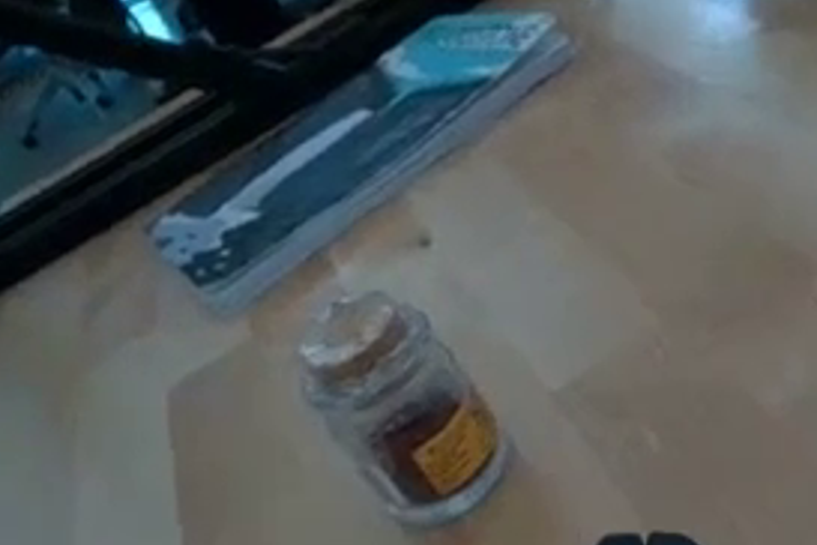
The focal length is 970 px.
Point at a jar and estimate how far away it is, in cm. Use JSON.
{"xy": [396, 399], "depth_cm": 25.5}
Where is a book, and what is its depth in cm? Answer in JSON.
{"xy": [288, 193], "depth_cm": 47.8}
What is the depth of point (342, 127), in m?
0.514
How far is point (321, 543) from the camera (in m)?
0.295
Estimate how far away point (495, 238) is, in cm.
38.4
